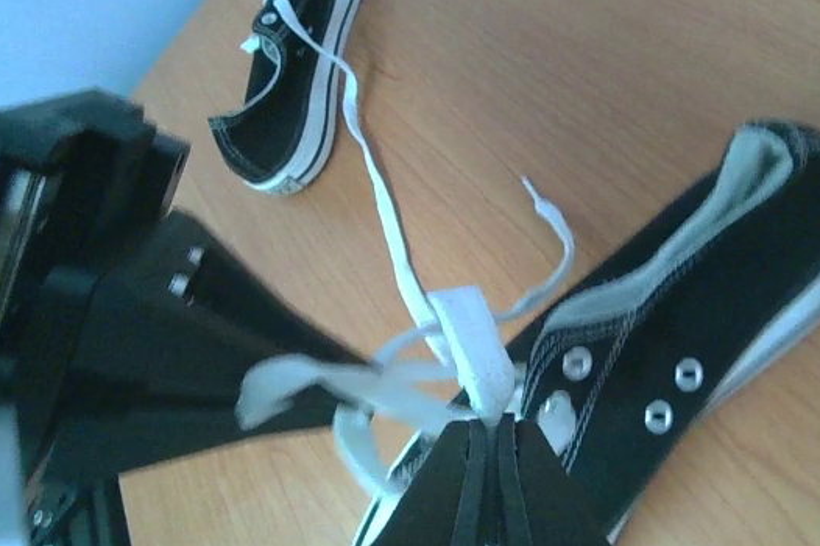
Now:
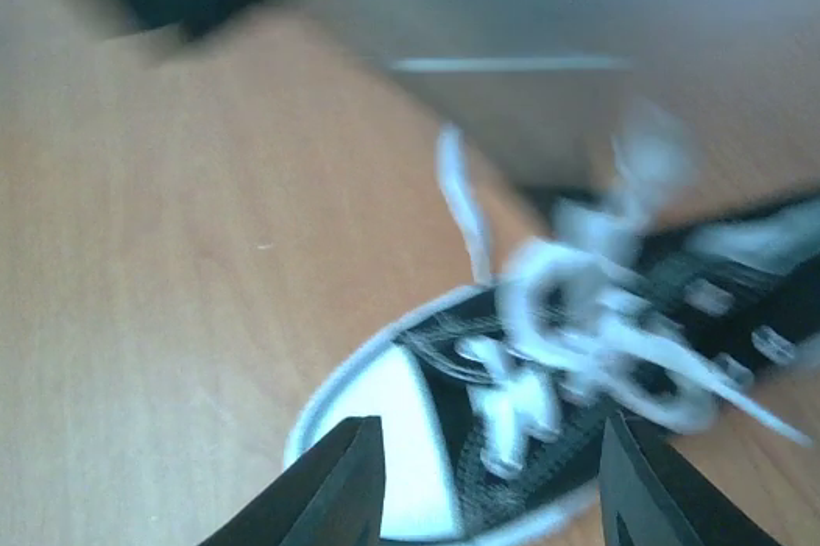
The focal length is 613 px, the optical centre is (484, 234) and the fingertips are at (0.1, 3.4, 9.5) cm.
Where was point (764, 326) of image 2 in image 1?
[685, 360]
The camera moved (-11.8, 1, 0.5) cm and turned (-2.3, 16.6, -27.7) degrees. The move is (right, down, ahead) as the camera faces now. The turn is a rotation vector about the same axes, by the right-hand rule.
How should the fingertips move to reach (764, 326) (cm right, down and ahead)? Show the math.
Same point in image 1: (685, 360)
Lens distortion: small
Corrected for the turn = (685, 360) rotated by (2.3, -16.6, 27.7) degrees = (435, 365)
Disparity in x = 435 − 764 = -329 px
Pixels from centre = 435 − 484 = -49 px
Depth = (focal length × move right − pixels from centre × move ahead) / disparity = (613 × (-11.8) − (-49) × 0.5) / (-329) = (-7233.4 − (-24.5)) / (-329) = -7208.9 / (-329) = 21.9 cm
Right of the camera = (x − centre x) × depth / focal length = (764 − 484) × 21.9 / 613 = 10.0 cm
Down from the camera = (y − centre y) × depth / focal length = (326 − 234) × 21.9 / 613 = 3.3 cm
From the fingertips = (right, down, depth) − fingertips = (10.0, 3.3, 21.9) − (0.1, 3.4, 9.5) = (9.9, -0.1, 12.4) cm
If I closed now, would that point be between the fingertips? no
